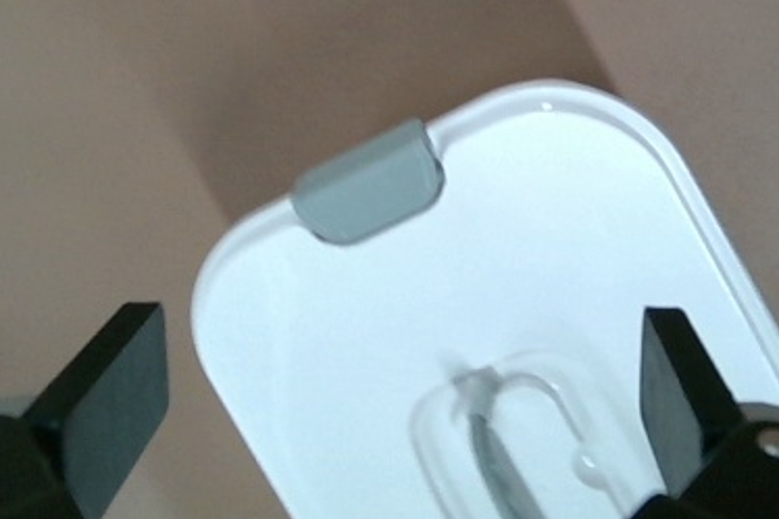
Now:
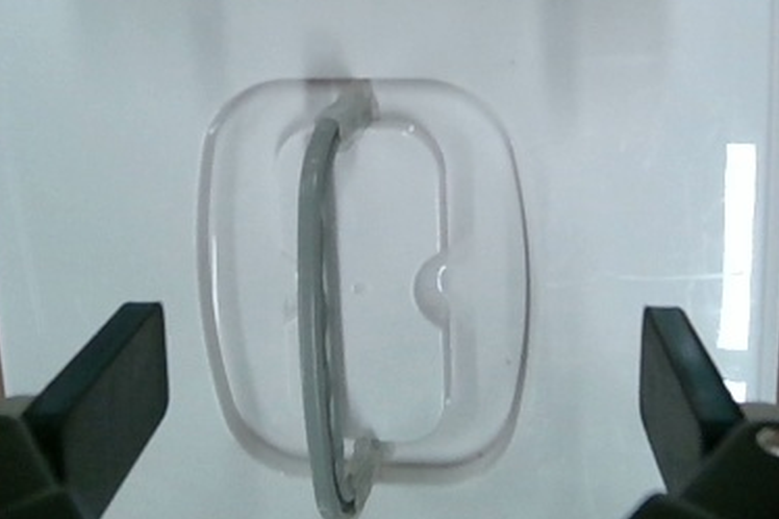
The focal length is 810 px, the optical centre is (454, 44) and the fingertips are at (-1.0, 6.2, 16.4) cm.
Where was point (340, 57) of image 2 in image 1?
[463, 360]
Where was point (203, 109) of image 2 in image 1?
[400, 421]
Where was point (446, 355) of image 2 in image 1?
[616, 504]
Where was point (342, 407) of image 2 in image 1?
out of view
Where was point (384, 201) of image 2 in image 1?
[531, 429]
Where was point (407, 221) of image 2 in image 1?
[550, 436]
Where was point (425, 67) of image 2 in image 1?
[516, 346]
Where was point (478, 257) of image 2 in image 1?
[604, 436]
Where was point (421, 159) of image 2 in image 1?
[539, 398]
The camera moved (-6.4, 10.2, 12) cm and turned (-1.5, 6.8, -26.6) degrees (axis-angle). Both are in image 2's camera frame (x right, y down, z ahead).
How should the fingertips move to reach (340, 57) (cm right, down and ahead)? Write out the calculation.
In image 1: (463, 360)
Lens distortion: small
Corrected for the turn = (463, 360) rotated by (1.5, -6.8, 26.6) degrees = (231, 290)
Parallax in y = 290 − 57 = 233 px
Pixels from centre = 290 − 44 = 246 px
Depth = (focal length × move down − pixels from centre × move ahead) ÷ parallax = (810 × 10.2 − 246 × 12) ÷ 233 = (8262 − 2952) ÷ 233 = 5310 ÷ 233 = 22.8 cm
Right of the camera = (x − centre x) × depth ÷ focal length = (340 − 454) × 22.8 ÷ 810 = -3.2 cm
Down from the camera = (y − centre y) × depth ÷ focal length = (57 − 44) × 22.8 ÷ 810 = 0.4 cm
From the fingertips = (right, down, depth) − fingertips = (-3.2, 0.4, 22.8) − (-1.0, 6.2, 16.4) = (-2.2, -5.8, 6.4) cm
Would closing now pinch that exact spot? no
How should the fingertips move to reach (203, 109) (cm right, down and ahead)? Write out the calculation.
In image 1: (400, 421)
Lens distortion: small
Corrected for the turn = (400, 421) rotated by (1.5, -6.8, 26.6) degrees = (144, 319)
Parallax in y = 319 − 109 = 210 px
Pixels from centre = 319 − 44 = 275 px
Depth = (focal length × move down − pixels from centre × move ahead) ÷ parallax = (810 × 10.2 − 275 × 12) ÷ 210 = (8262 − 3300) ÷ 210 = 4962 ÷ 210 = 23.6 cm
Right of the camera = (x − centre x) × depth ÷ focal length = (203 − 454) × 23.6 ÷ 810 = -7.3 cm
Down from the camera = (y − centre y) × depth ÷ focal length = (109 − 44) × 23.6 ÷ 810 = 1.9 cm
From the fingertips = (right, down, depth) − fingertips = (-7.3, 1.9, 23.6) − (-1.0, 6.2, 16.4) = (-6.3, -4.3, 7.2) cm
Would closing now pinch that exact spot? no
